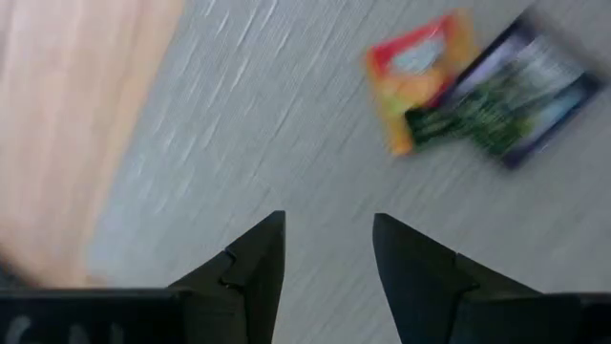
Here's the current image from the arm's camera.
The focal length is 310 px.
What's the distance to the spot at (151, 55) from the camera position?
A) 26.9 centimeters
B) 13.0 centimeters
-> A)
What distance is the spot at (296, 163) from the camera at?
A) 24.2 centimeters
B) 17.0 centimeters
C) 34.6 centimeters
-> A)
hey which is further back, the spot at (502, 189) or the spot at (210, 112)
A) the spot at (502, 189)
B) the spot at (210, 112)
-> B)
Of the two, the spot at (290, 214) and the spot at (490, 130), which one is farther back?
A) the spot at (290, 214)
B) the spot at (490, 130)
-> A)
